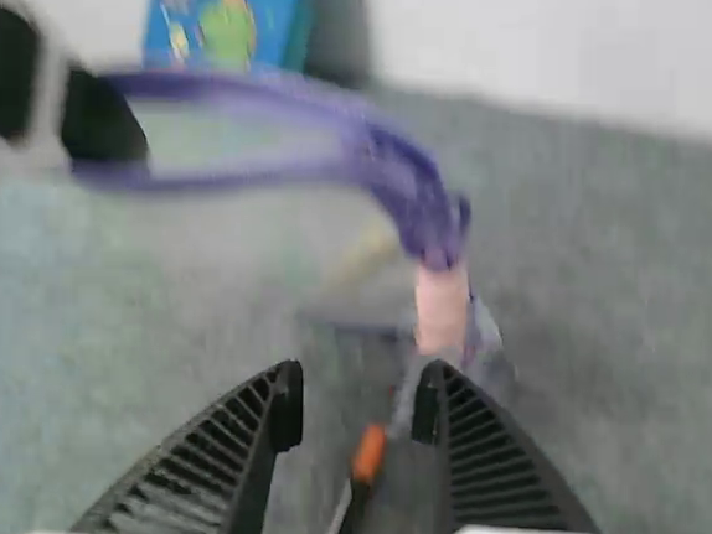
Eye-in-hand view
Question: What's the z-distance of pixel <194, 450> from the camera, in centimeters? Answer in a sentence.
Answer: The camera is 9.2 centimetres from pixel <194, 450>.

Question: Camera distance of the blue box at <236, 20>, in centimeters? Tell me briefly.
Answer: Maybe 48.6 centimetres.

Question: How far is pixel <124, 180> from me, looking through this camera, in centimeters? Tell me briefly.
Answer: Maybe 14.8 centimetres.

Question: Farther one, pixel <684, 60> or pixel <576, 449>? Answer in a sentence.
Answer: Pixel <684, 60> is the farther one.

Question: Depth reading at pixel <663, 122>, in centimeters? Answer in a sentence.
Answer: It's roughly 42.2 centimetres from the lens.

